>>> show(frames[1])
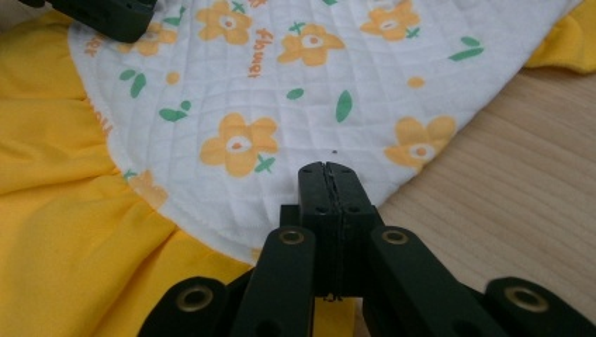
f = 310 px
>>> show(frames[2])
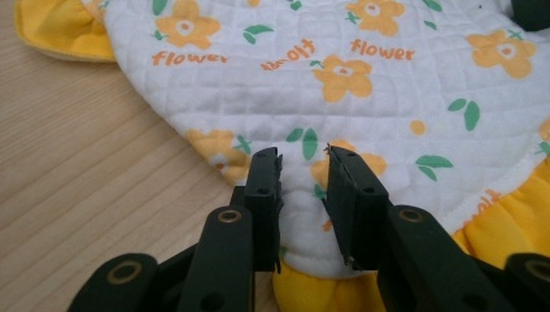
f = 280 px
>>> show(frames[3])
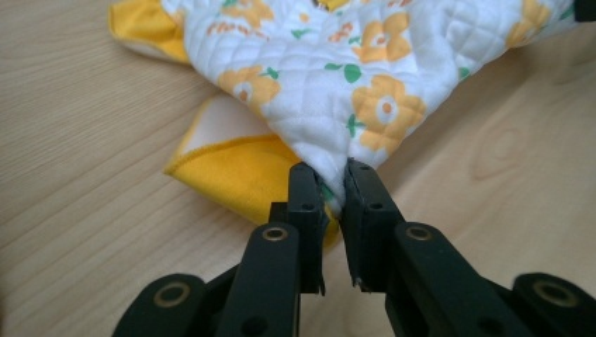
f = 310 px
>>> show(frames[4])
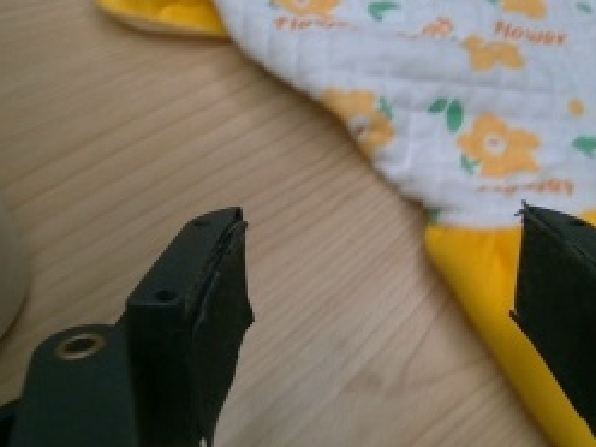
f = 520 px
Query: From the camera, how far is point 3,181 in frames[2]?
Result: 11.9 centimeters
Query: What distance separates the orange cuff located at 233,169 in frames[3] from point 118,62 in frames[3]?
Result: 12.8 centimeters
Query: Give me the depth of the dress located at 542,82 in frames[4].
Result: 20.6 centimeters
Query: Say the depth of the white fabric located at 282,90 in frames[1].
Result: 12.2 centimeters
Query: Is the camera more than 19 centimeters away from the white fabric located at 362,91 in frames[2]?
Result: No
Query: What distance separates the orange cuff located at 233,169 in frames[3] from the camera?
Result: 10.8 centimeters
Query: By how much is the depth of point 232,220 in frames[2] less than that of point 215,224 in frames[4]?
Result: 2.5 centimeters
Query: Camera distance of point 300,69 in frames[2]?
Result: 12.9 centimeters
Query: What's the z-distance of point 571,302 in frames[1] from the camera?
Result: 9.7 centimeters
